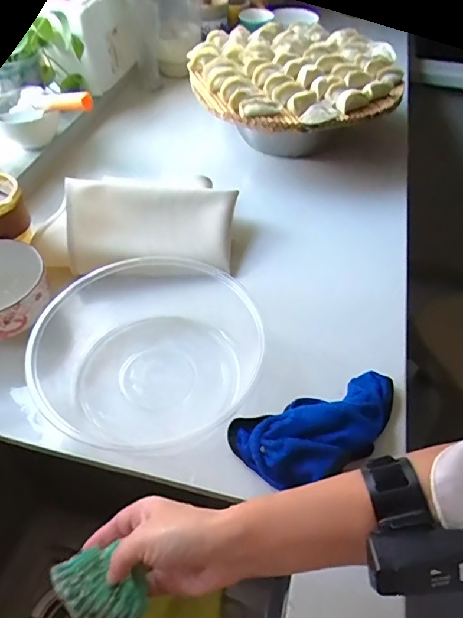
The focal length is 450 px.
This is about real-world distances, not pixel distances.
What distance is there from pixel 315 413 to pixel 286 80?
554 millimetres

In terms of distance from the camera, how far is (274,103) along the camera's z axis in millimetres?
665

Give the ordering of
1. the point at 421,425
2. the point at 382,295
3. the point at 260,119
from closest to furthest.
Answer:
1. the point at 260,119
2. the point at 382,295
3. the point at 421,425

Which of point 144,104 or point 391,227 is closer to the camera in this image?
point 391,227

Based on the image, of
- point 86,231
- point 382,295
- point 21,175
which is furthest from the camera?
point 382,295

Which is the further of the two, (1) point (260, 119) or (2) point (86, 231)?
(1) point (260, 119)

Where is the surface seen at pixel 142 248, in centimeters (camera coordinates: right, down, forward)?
(-12.1, -8.2, 61.4)

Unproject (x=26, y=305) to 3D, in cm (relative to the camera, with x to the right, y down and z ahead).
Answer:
(-23.0, -0.4, 50.6)

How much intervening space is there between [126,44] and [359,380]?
2.666ft

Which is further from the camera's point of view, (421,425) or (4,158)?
(421,425)

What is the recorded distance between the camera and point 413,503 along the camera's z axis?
0.308m

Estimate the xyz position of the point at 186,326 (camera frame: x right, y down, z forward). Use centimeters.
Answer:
(-5.5, 2.2, 56.1)

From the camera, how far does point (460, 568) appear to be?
0.893ft

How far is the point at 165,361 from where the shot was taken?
528 millimetres

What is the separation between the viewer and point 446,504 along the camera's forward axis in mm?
304

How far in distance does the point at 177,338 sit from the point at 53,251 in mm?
198

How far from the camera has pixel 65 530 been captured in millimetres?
586

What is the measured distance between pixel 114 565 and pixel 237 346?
271mm

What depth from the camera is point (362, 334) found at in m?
1.060

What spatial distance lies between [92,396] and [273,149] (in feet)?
1.800

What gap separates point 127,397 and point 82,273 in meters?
0.189

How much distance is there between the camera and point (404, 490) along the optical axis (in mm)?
311

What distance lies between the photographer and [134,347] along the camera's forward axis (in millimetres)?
540
